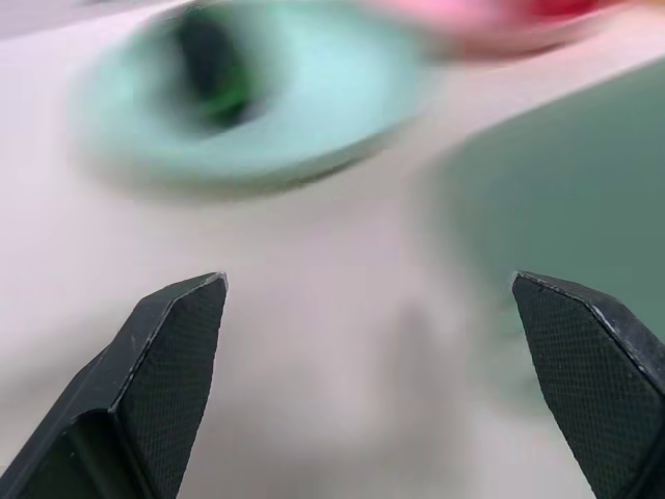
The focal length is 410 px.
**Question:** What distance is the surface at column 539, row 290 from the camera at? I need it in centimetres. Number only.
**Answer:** 8.9

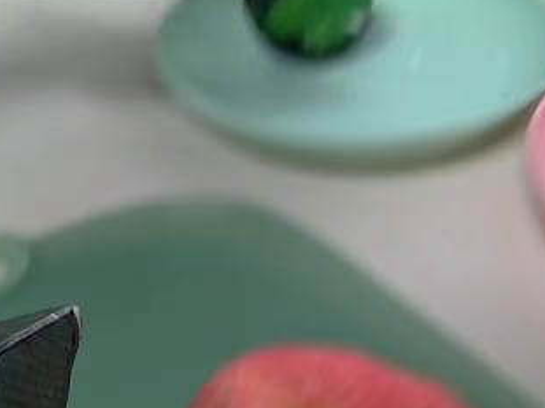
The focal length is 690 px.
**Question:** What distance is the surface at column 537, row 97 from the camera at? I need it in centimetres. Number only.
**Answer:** 30.7

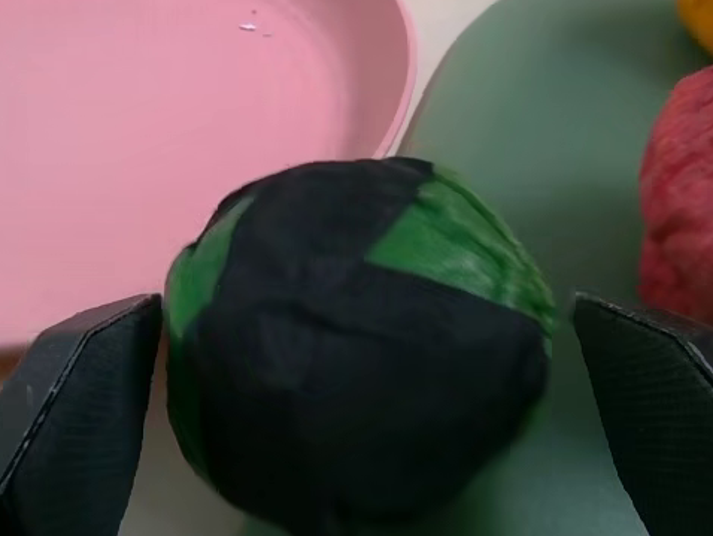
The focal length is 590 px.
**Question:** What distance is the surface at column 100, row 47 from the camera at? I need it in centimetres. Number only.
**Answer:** 19.2

